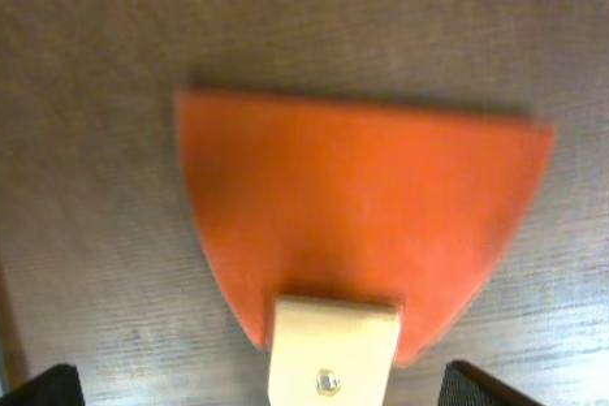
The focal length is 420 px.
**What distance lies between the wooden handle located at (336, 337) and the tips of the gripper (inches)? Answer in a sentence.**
The distance from the fingertips to the wooden handle is 1.3 in.

